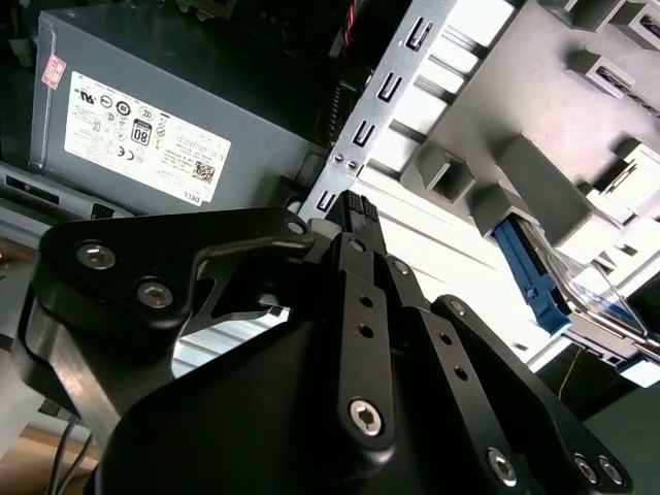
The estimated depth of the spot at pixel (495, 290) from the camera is 0.442 m.
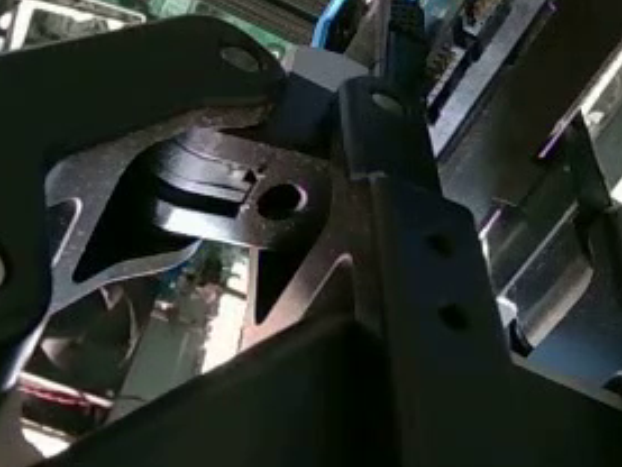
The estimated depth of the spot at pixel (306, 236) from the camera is 0.115 m.
